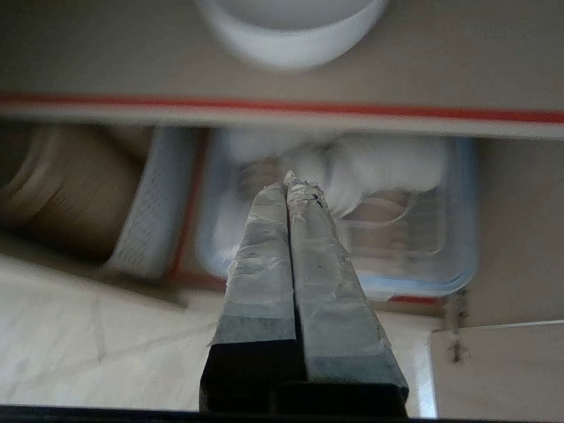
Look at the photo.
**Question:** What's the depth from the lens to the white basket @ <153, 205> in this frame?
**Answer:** 21.2 inches

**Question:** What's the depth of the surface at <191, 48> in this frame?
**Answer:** 11.1 inches

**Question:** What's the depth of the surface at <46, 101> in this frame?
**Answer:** 10.7 inches

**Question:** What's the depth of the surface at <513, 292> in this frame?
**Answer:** 15.0 inches

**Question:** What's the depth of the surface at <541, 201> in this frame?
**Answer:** 13.4 inches

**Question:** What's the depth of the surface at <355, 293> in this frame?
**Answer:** 3.3 inches

